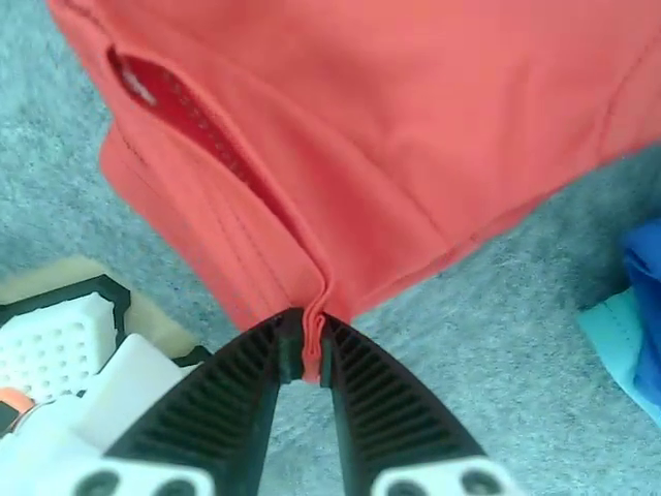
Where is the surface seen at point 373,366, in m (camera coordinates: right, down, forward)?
(0.008, 0.027, 0.107)

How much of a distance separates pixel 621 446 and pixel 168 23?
0.255 meters

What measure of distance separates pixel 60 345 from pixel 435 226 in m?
0.163

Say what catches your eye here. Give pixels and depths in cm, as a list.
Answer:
- red shirt (392, 133): 15.0 cm

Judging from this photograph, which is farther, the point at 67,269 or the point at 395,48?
the point at 67,269

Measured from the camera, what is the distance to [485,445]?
0.225 metres

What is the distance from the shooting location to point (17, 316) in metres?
0.208

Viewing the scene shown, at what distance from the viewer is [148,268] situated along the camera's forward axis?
19.6 centimetres

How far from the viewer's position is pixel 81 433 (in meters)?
0.136

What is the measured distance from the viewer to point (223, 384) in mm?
99

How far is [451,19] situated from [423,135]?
0.110 ft

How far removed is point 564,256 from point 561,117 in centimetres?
5.6

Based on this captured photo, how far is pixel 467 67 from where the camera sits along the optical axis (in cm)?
13.9

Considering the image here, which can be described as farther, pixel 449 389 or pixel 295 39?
pixel 449 389

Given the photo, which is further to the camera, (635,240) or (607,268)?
(607,268)

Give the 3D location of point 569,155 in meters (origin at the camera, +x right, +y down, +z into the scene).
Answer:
(0.073, -0.030, 0.149)

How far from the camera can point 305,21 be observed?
0.451ft

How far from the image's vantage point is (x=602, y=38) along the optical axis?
13.8 centimetres
